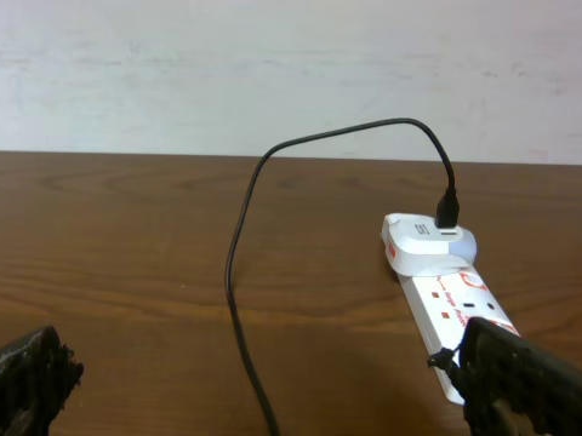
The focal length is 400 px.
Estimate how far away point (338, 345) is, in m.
0.300
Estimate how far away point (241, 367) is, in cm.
28.6
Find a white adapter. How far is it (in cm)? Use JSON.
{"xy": [431, 252], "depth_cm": 32.0}
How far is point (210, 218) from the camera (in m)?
0.465
